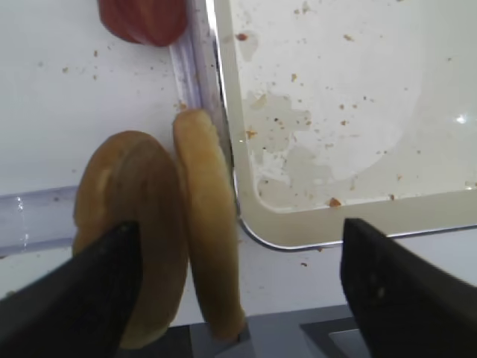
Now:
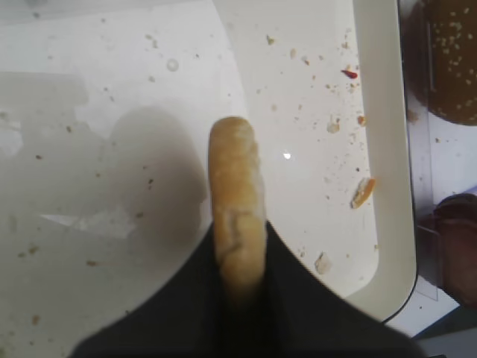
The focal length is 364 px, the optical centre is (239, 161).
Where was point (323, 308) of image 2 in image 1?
on the gripper
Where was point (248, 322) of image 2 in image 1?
moved
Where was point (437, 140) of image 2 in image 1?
out of view
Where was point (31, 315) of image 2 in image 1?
[292, 72]
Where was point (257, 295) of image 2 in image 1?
on the gripper
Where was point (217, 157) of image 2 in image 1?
moved
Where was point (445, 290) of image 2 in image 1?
out of view
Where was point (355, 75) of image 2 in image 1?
out of view
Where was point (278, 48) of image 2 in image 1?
out of view
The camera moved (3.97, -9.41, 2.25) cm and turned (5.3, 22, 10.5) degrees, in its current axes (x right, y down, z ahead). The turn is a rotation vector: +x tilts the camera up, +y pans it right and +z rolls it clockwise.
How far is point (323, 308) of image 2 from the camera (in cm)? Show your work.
In image 1: it moves with the camera, so can't triangulate
Depth by eye ≈ 6.8 cm
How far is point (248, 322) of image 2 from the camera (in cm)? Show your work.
In image 1: it moved, so can't triangulate
Depth by eye ≈ 8.9 cm
